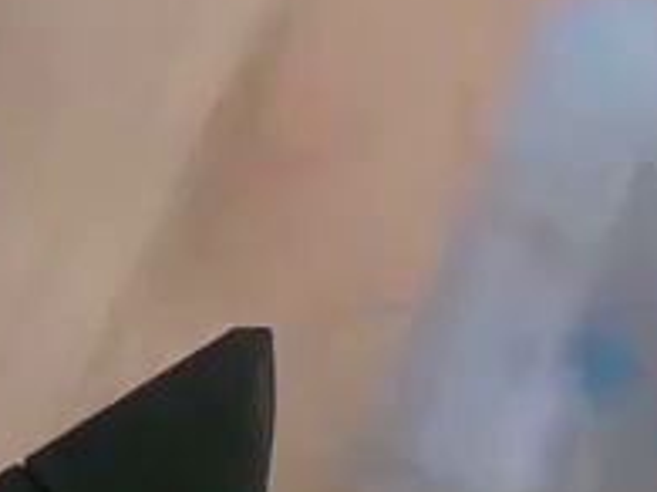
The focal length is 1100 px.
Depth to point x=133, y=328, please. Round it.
Its depth is about 14 cm.

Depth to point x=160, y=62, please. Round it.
Its depth is about 15 cm.

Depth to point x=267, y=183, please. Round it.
Its depth is about 14 cm.

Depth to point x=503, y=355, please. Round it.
Its depth is about 13 cm.

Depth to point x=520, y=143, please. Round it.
Its depth is about 14 cm.

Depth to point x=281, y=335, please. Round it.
Its depth is about 14 cm.

